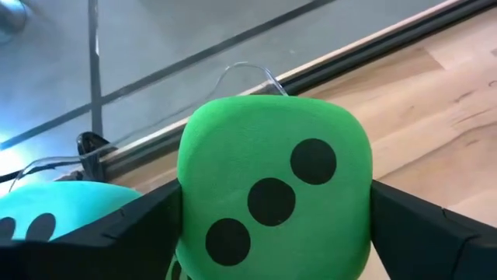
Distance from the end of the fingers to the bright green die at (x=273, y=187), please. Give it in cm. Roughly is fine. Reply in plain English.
Measured at the fingertips, my distance to the bright green die at (x=273, y=187) is 2 cm.
